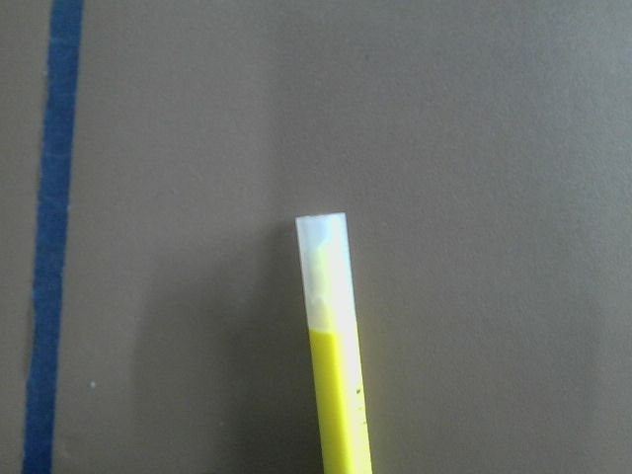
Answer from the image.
### Estimate depth: pixel (435, 165). Say it as you would aloud.
Fifteen centimetres

### Estimate the camera's range to pixel (507, 58). Say it as you would aloud.
Fifteen centimetres

### For the log: distance between pixel (507, 58) and pixel (474, 271)? Say it as you would aloud.
Seven centimetres

### How far would I have to move to get from pixel (435, 165) to pixel (370, 253) in a straight line? Say it as you would aloud.
Four centimetres

### how far away is pixel (474, 271) from the camera in this shot
Say it as you would aloud.
Fifteen centimetres

### Tell me the distance between pixel (89, 335) and pixel (118, 394). Say it as you would aloud.
Two centimetres

